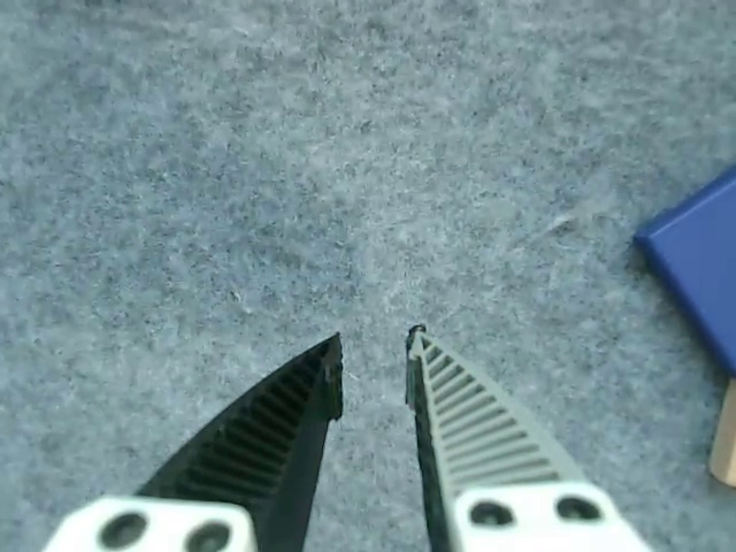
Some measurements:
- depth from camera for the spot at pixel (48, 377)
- 16.2 cm
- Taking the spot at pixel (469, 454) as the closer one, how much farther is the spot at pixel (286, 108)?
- 6.1 cm
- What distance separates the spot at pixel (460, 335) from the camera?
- 15.0 cm
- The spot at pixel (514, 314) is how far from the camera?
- 14.8 cm
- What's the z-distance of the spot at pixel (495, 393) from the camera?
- 10.2 cm
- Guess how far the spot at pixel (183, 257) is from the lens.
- 15.5 cm
